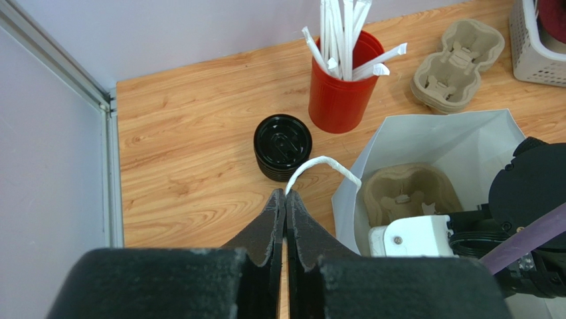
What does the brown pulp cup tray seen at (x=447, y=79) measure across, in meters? Maybe 0.089 m.
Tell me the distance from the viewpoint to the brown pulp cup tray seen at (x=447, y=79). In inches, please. It's about 21.3 in away.
